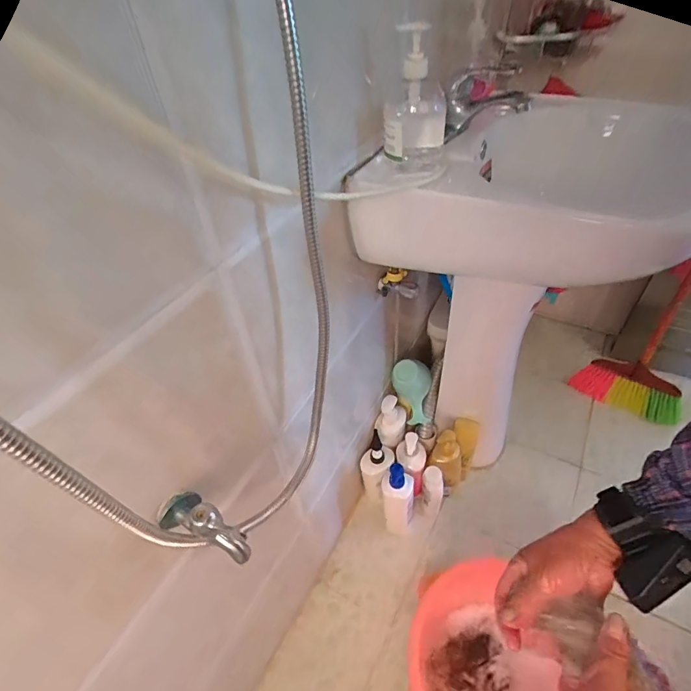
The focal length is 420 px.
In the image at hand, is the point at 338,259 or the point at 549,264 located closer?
the point at 549,264

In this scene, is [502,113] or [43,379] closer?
[43,379]

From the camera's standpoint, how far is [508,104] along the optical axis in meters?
0.551

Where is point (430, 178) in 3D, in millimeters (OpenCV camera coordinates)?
(109, -216, 537)

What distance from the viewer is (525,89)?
2.511 ft

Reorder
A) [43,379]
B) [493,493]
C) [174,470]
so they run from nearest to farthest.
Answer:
1. [43,379]
2. [174,470]
3. [493,493]

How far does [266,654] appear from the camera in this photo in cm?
87.3

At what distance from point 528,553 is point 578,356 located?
38.21 inches

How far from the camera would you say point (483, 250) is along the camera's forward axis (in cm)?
52.2

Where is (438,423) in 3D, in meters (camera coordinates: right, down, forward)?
(0.232, 0.194, 1.039)

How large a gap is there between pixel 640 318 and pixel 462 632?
92.5 centimetres

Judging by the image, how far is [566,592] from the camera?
38.9 centimetres

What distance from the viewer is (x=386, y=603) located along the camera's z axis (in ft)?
3.034

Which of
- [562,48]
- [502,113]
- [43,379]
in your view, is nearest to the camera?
[43,379]

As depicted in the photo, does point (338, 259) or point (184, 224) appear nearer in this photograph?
point (184, 224)

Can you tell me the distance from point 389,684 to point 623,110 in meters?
1.109

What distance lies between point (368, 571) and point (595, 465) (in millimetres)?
633

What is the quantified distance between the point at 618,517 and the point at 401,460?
0.627m

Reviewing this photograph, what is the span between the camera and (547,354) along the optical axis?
1.254 metres

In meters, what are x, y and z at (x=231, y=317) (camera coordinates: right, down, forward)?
(-0.121, -0.030, 0.442)

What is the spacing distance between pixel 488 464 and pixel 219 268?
0.950m

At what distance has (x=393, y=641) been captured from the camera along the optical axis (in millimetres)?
878

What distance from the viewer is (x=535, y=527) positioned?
103.4 cm
